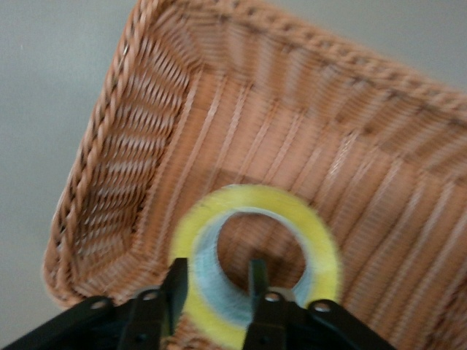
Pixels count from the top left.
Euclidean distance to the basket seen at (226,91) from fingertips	5.9 in.
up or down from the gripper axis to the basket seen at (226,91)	Up.
